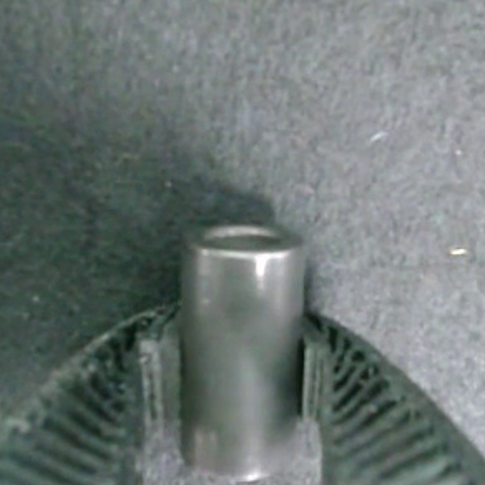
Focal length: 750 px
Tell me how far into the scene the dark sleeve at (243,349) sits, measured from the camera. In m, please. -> Around 0.113 meters.
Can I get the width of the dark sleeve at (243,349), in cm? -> About 1.9 centimeters.
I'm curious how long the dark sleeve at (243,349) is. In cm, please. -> Roughly 3.9 centimeters at its longest.
